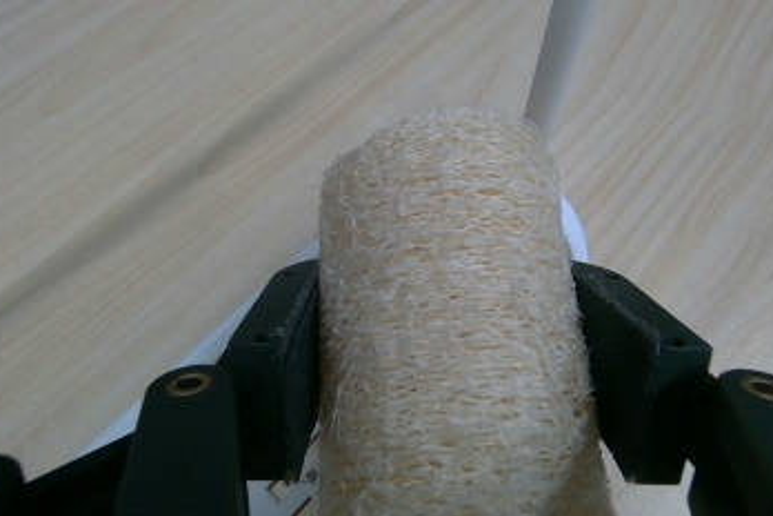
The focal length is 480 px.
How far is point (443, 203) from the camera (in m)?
0.067
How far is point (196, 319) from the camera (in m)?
0.139
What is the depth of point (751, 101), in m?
0.174
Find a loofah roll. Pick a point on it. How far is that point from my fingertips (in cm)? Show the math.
Where the fingertips would meet: pixel (443, 299), depth ≈ 11.4 cm
Loofah roll: pixel (458, 434), depth ≈ 5.7 cm
Ahead = object depth - fingertip depth = 5.7 - 11.4 = -5.7 cm
Right of the fingertips ≈ -0.3 cm
Down from the fingertips ≈ 1.2 cm
Distance = √(ahead² + right² + down²) = √((-5.7)² + (-0.3)² + 1.2²) = 5.8 cm
